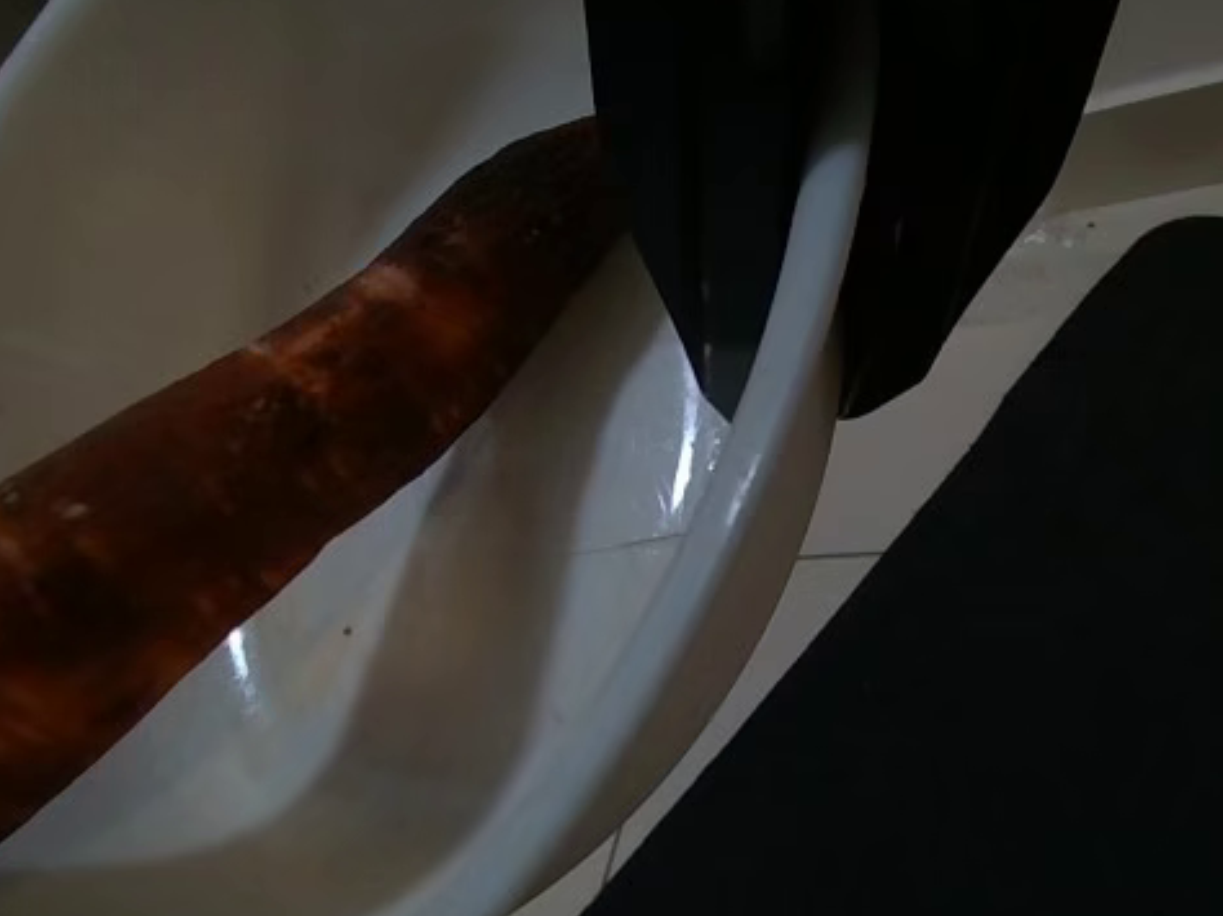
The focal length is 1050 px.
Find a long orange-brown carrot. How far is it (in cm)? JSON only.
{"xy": [52, 607], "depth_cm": 9.8}
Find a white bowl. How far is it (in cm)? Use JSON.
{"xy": [259, 78], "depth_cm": 15.3}
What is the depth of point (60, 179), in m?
0.154
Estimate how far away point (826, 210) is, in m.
0.066
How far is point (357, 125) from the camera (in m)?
0.155
